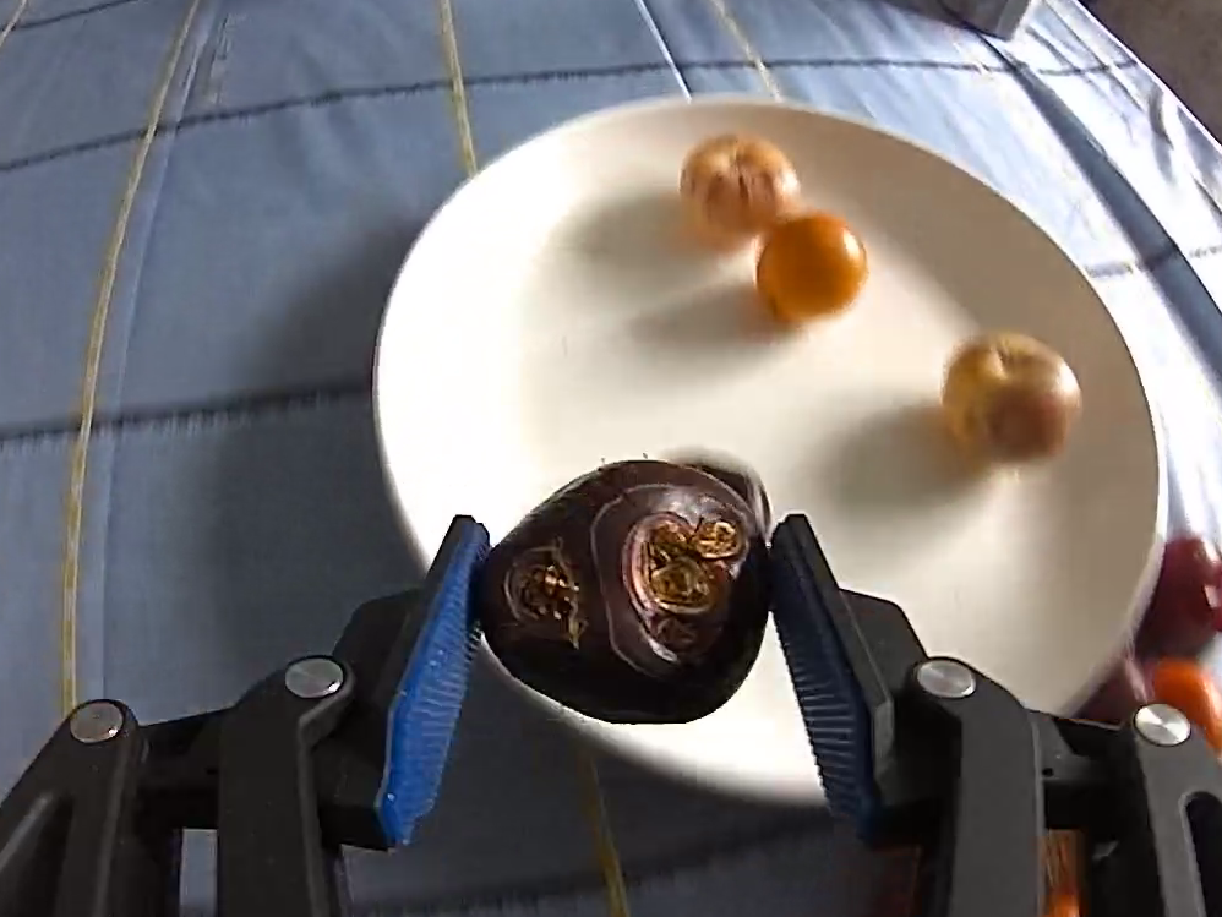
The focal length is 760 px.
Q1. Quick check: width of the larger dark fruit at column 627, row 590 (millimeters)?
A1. 43 mm

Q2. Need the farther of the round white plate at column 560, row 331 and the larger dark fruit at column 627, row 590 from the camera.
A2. the round white plate

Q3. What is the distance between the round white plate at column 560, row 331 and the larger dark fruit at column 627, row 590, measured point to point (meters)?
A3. 0.153 m

